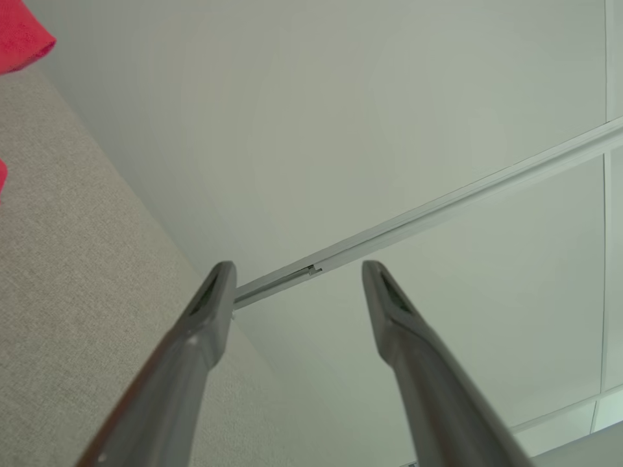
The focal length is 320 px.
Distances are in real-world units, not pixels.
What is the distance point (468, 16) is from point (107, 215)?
712mm

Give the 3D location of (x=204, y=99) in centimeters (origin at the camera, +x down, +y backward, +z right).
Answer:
(-25.7, -61.5, -20.5)

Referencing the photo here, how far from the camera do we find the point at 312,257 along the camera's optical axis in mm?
799

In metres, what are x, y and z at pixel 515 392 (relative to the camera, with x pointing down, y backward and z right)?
(0.564, -1.092, 0.725)

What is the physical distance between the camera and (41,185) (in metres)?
0.25

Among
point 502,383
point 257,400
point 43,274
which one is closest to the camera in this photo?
point 43,274

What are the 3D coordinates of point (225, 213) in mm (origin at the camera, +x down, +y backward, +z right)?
(-45, -714, -193)

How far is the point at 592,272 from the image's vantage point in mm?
915

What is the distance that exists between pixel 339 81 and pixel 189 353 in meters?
0.66

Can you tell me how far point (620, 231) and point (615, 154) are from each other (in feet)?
0.79

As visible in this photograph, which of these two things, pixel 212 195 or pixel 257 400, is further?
pixel 212 195

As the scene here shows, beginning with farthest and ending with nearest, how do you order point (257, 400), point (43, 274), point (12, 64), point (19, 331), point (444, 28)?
point (444, 28) → point (257, 400) → point (43, 274) → point (19, 331) → point (12, 64)

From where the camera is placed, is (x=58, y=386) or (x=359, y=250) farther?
(x=359, y=250)

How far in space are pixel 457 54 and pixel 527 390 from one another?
3.715 feet

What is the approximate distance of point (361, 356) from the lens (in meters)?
0.96

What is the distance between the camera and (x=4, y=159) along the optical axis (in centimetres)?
22.6

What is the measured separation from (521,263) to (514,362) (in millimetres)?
396

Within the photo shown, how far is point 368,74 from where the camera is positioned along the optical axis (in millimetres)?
636

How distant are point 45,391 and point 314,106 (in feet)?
2.00

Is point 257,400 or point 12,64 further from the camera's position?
point 257,400

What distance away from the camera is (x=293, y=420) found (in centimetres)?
53.4

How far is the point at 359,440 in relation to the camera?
3.716 ft

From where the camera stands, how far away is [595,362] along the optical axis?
1.08m
